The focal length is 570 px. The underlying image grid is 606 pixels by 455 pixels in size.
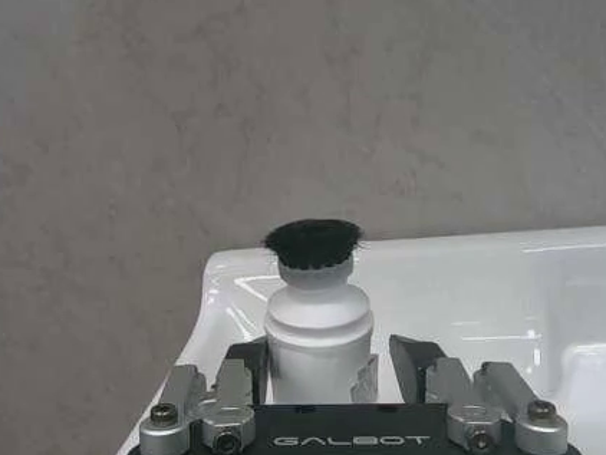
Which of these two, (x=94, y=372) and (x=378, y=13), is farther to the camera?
(x=94, y=372)

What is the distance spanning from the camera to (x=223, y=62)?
0.345 metres

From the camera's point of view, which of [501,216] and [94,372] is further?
[94,372]

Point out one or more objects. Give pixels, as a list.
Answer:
- black cap [315, 244]

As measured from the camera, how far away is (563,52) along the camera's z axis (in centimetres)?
30.8

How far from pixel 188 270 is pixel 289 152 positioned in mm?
120

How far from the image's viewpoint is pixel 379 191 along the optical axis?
0.359m

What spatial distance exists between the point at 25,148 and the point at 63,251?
0.081m

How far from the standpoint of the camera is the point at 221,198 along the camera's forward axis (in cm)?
38.2

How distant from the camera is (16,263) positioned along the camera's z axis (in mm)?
437

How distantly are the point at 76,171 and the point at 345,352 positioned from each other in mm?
280

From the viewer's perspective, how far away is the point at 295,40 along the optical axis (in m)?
0.332

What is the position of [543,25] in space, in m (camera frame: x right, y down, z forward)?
(0.131, -0.111, 0.304)

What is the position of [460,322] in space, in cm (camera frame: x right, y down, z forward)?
(9.4, 5.6, 33.4)

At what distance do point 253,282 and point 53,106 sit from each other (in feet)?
0.591

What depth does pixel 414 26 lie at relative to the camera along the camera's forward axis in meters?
0.317

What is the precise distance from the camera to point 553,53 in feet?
1.014

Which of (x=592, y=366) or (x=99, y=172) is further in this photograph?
(x=99, y=172)
